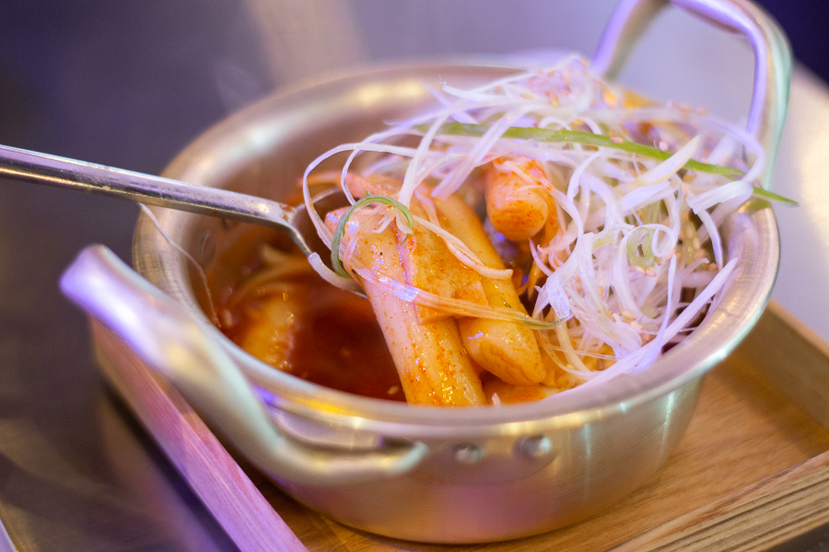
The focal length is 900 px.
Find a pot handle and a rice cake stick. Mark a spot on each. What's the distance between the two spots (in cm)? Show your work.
Pot handle: at (213, 374), depth ~ 16.1 cm
Rice cake stick: at (404, 331), depth ~ 22.0 cm
Difference in the image plane ~ 3.4 cm
Depth difference = 22.0 - 16.1 = 5.9 cm
Distance = sqrt(difference in the image plane**2 + depth difference**2) = sqrt(3.4**2 + 5.9**2) = 6.8 cm
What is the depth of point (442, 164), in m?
0.252
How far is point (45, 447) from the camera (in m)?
0.260
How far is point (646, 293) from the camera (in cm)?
23.3
